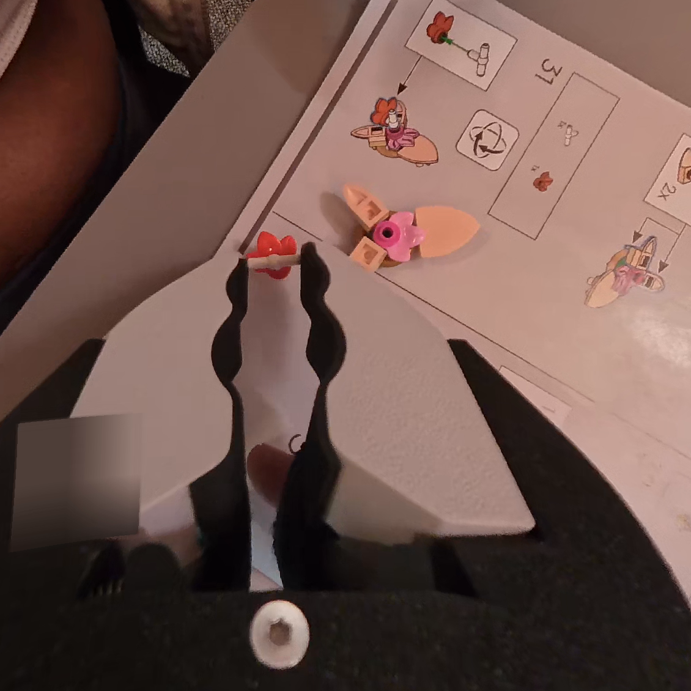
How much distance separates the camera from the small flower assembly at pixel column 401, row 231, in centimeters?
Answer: Depth: 15.2 cm.
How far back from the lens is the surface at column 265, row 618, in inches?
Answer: It's 2.1 in away.
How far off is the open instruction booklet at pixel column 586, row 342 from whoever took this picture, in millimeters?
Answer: 167 mm.
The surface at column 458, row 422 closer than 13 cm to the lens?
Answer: Yes
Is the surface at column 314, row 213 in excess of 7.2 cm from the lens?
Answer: Yes
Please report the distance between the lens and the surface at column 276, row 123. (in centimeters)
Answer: About 16.0 cm from the camera.
